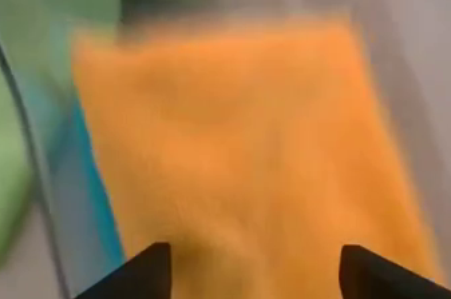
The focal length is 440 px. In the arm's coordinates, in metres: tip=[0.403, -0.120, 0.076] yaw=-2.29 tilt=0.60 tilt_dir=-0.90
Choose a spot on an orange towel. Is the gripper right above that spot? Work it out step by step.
Orange towel: at (248, 198)
Where the gripper would land: (259, 273)
Gap right in the picture ~ -0.003 m
Gap up in the picture ~ 0.020 m
Picture right, in the arm's axes = (cos(yaw), sin(yaw)) = (cos(-2.29), sin(-2.29)) = (-0.659, -0.752)
Picture up, in the arm's axes = (-sin(yaw), cos(yaw)) = (0.752, -0.659)
Move = gap right * picture right + gap up * picture up = -0.003 * (-0.659, -0.752) + 0.020 * (0.752, -0.659) = (0.017, -0.011) m
Target = tip + move = (0.403, -0.120) + (0.017, -0.011) = (0.420, -0.131) m
Length of the move = sqrt(0.017**2 + (-0.011)**2) = 0.02025 m
Lined up (within 0.02 m)? 0.02025 >= 0.02, so no
